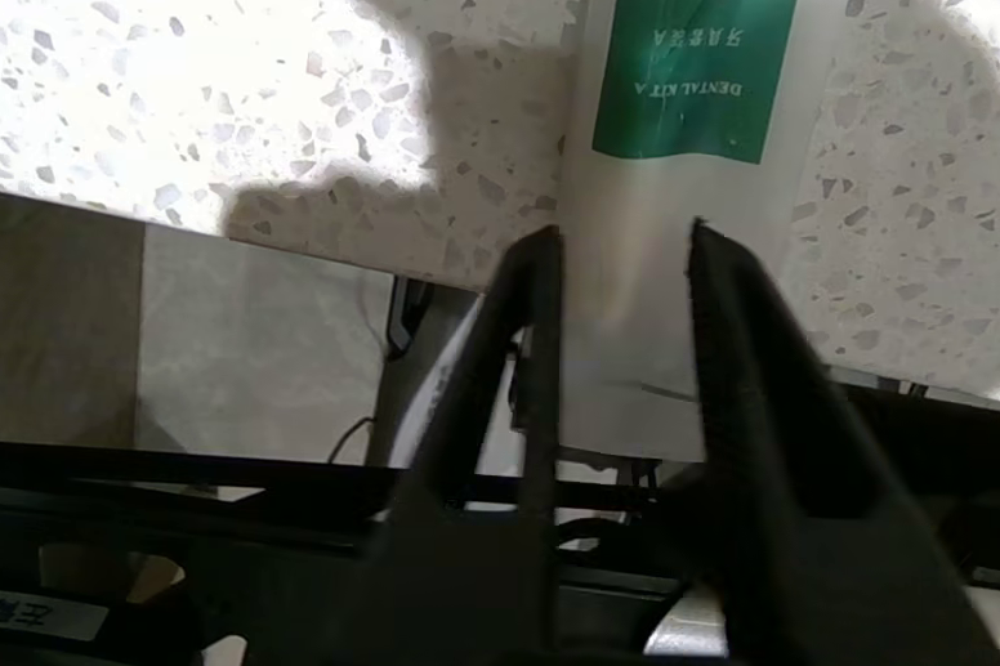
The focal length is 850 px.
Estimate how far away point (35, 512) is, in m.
0.197
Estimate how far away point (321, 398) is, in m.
1.155
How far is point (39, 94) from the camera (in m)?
0.132
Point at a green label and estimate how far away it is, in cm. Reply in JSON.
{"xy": [699, 26], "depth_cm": 12.1}
